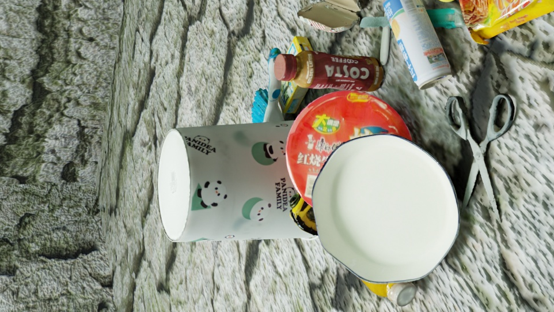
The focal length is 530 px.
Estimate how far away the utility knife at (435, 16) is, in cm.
78.7
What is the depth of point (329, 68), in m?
0.793
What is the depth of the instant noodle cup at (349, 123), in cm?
80.1
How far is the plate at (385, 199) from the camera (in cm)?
72.8
